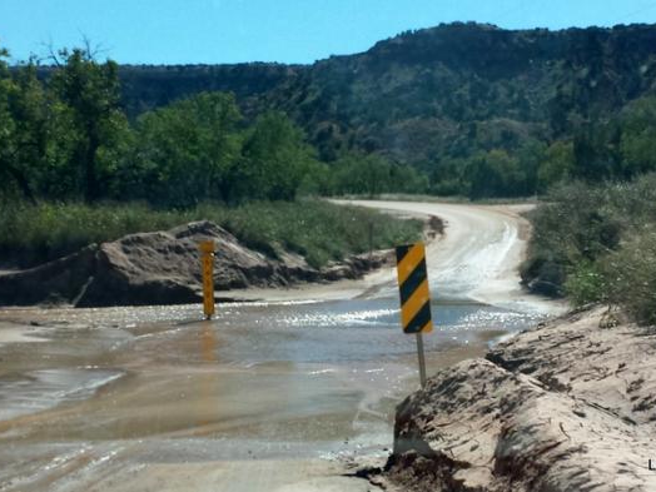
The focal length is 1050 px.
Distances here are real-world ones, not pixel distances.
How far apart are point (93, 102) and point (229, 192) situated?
25.7 ft

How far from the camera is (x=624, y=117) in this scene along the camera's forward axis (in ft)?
178

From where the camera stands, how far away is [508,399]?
23.0 ft

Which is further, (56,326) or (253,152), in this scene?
(253,152)

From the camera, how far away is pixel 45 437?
9.36 meters

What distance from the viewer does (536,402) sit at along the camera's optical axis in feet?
21.6

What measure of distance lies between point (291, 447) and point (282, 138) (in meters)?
39.2

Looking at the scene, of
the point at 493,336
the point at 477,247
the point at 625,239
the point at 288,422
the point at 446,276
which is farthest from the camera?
the point at 477,247

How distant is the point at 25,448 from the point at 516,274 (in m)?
21.3

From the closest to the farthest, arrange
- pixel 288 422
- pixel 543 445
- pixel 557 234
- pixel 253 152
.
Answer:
pixel 543 445, pixel 288 422, pixel 557 234, pixel 253 152

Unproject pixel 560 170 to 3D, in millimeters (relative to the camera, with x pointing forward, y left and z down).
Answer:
(59069, -13139, -4250)

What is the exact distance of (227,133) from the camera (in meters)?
43.1

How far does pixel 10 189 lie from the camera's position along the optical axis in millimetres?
37476

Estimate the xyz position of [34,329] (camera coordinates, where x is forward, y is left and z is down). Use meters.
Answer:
(17.58, 4.90, 1.40)

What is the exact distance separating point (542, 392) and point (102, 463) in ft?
11.7

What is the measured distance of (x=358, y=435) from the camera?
932cm

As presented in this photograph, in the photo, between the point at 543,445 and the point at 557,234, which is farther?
the point at 557,234

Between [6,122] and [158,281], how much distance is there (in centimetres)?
1520

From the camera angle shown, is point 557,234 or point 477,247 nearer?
point 557,234

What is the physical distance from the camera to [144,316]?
20.4 meters

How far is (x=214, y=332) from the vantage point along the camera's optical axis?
17503 mm

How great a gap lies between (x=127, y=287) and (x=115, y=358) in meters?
9.42

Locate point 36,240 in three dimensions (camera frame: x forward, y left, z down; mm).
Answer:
(27804, 7686, -132)
